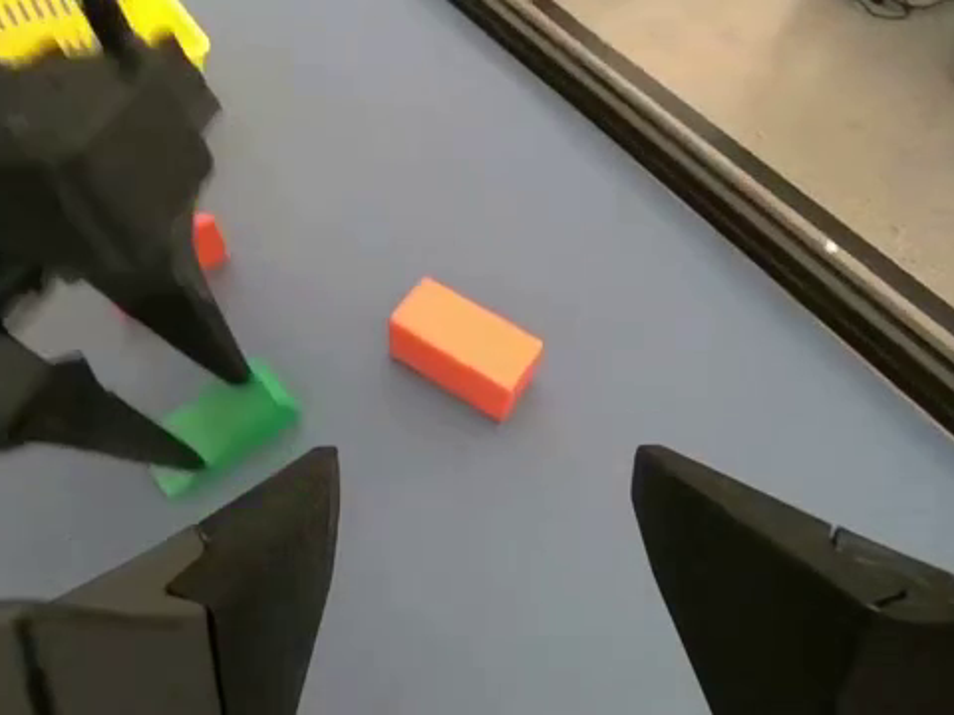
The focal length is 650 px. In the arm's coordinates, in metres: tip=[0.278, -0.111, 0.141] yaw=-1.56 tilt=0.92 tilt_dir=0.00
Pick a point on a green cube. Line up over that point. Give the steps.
Green cube: at (237, 416)
Where the gripper would land: (442, 630)
Offset right in the image ≈ -0.084 m
Offset up in the image ≈ 0.079 m
Image right, in the arm's axes = (cos(yaw), sin(yaw)) = (cos(-1.56), sin(-1.56)) = (0.011, -1.000)
Image up, in the arm's axes = (-sin(yaw), cos(yaw)) = (1.000, 0.011)
Move = offset right · image right + offset up · image up = -0.084 · (0.011, -1.000) + 0.079 · (1.000, 0.011) = (0.078, 0.085) m
New position = tip + move = (0.278, -0.111) + (0.078, 0.085) = (0.356, -0.026) m
Length of the move = √(0.078² + 0.085²) = 0.115 m
Already lined up (within 0.02 m)? 0.115 ≥ 0.02, so no
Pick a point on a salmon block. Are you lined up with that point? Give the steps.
Salmon block: at (458, 344)
Where the gripper would land: (442, 630)
Offset right in the image ≈ 0.006 m
Offset up in the image ≈ 0.105 m
Image right, in the arm's axes = (cos(yaw), sin(yaw)) = (cos(-1.56), sin(-1.56)) = (0.011, -1.000)
Image up, in the arm's axes = (-sin(yaw), cos(yaw)) = (1.000, 0.011)
Move = offset right · image right + offset up · image up = 0.006 · (0.011, -1.000) + 0.105 · (1.000, 0.011) = (0.105, -0.005) m
New position = tip + move = (0.278, -0.111) + (0.105, -0.005) = (0.383, -0.116) m
Length of the move = √(0.105² + (-0.005)²) = 0.105 m
Lined up (within 0.02 m)? 0.105 ≥ 0.02, so no
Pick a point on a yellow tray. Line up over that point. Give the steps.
Yellow tray: at (12, 40)
Where the gripper would land: (442, 630)
Offset right in the image ≈ -0.236 m
Offset up in the image ≈ 0.295 m
Image right, in the arm's axes = (cos(yaw), sin(yaw)) = (cos(-1.56), sin(-1.56)) = (0.011, -1.000)
Image up, in the arm's axes = (-sin(yaw), cos(yaw)) = (1.000, 0.011)
Move = offset right · image right + offset up · image up = -0.236 · (0.011, -1.000) + 0.295 · (1.000, 0.011) = (0.292, 0.239) m
New position = tip + move = (0.278, -0.111) + (0.292, 0.239) = (0.570, 0.128) m
Length of the move = √(0.292² + 0.239²) = 0.377 m
Already lined up (within 0.02 m)? 0.377 ≥ 0.02, so no
